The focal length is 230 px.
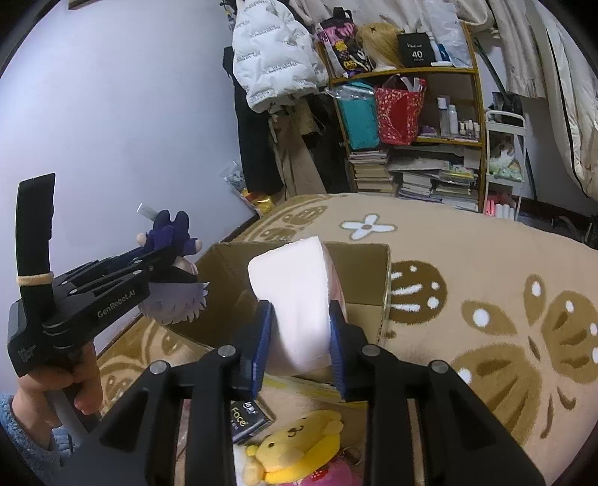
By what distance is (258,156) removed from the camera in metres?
1.09

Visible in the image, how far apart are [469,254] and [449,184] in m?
0.82

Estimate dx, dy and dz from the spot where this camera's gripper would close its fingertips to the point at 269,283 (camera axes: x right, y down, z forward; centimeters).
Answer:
(-1.8, -1.6, 0.4)

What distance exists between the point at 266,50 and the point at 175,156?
2.298ft

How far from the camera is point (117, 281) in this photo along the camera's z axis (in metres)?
0.12

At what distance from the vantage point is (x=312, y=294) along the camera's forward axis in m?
0.12

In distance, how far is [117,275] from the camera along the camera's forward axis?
0.13m

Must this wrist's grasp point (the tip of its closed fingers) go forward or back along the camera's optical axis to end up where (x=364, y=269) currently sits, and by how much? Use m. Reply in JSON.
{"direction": "forward", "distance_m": 0.124}

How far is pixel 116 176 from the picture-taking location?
0.81m

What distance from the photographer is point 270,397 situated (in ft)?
0.79

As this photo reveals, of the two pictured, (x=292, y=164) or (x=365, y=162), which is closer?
(x=365, y=162)

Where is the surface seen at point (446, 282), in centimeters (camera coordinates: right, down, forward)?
(21.6, 5.1, 28.4)

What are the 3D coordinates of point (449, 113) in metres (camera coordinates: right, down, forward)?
(0.686, -0.610, 0.746)

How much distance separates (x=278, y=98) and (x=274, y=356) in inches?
38.18

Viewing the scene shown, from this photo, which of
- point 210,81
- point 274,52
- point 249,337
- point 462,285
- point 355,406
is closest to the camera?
point 249,337

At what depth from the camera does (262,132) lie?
1027mm

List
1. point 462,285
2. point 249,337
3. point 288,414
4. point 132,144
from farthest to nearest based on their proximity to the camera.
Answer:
point 132,144 → point 462,285 → point 288,414 → point 249,337

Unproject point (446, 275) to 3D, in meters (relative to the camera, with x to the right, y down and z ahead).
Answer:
(0.222, 0.042, 0.293)

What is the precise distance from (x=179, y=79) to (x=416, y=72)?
118.2cm

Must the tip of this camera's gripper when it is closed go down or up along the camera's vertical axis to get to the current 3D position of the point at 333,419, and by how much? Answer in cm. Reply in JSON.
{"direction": "down", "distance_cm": 12.9}

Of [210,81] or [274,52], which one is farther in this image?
[210,81]

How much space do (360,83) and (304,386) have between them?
1119 millimetres

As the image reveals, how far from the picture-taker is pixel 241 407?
8.47 inches

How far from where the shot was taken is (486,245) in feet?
1.01

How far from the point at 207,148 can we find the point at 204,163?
87 mm

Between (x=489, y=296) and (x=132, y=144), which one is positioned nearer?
(x=489, y=296)

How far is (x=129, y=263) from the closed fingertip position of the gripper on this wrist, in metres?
0.17
